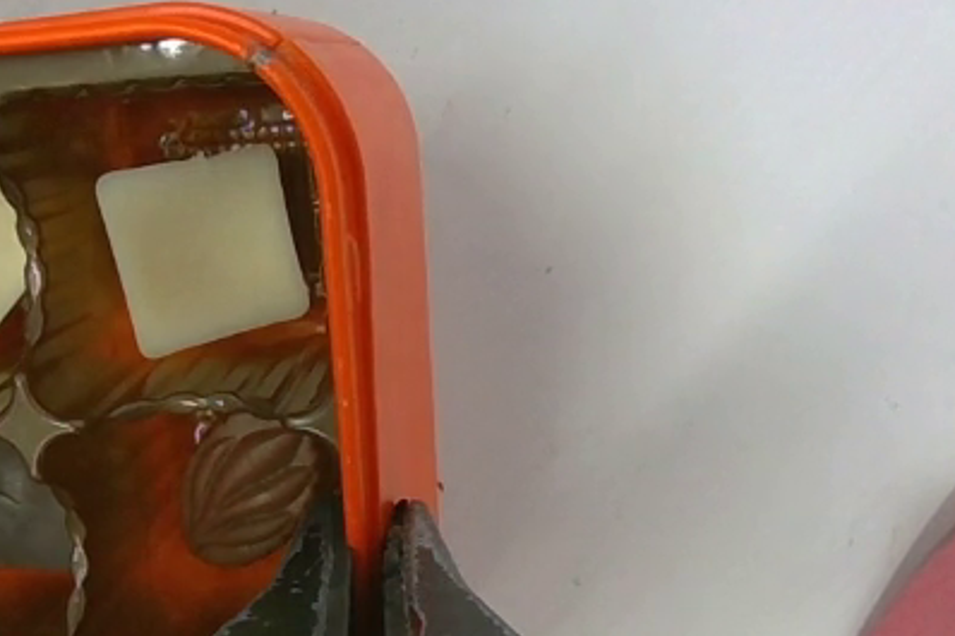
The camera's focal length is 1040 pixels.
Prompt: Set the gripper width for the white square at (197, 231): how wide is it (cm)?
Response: 2.6cm

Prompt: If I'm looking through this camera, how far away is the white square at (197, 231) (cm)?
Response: 15.4cm

